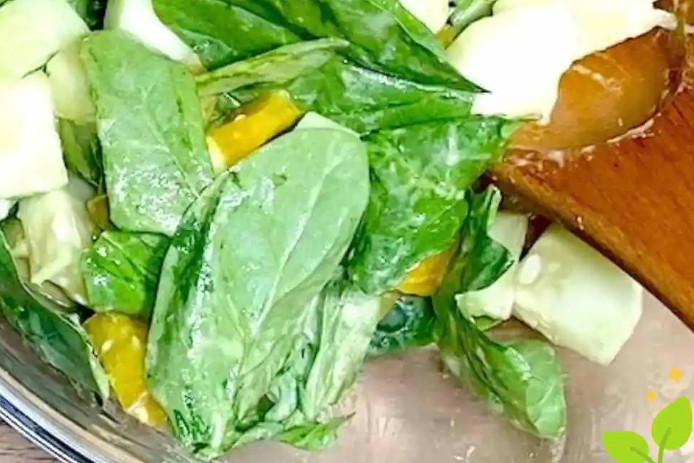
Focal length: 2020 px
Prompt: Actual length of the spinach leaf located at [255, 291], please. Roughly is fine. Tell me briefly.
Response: Estimated 7 cm.

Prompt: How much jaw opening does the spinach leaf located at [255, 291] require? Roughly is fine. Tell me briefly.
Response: About 4 cm across.

